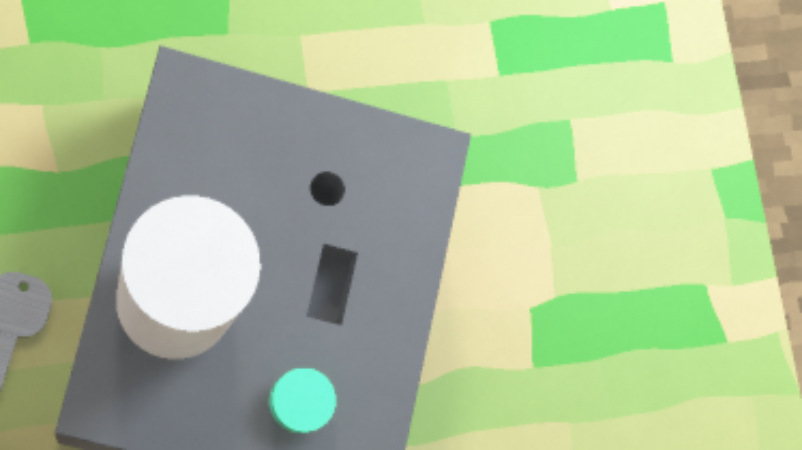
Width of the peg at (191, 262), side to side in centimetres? 4.0
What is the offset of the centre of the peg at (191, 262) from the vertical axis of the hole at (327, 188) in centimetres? 6.8
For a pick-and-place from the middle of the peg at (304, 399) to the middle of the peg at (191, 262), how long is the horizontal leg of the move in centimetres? 5.5
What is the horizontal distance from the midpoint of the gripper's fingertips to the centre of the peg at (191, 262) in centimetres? 10.3
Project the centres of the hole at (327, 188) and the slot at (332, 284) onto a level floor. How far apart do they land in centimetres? 3.5
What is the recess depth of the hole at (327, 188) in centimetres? 2.2
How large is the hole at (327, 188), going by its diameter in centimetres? 1.3
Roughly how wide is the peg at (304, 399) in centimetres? 2.2
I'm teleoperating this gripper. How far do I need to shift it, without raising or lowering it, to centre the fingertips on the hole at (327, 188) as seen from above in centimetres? 15.6
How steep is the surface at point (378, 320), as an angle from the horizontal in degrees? 0
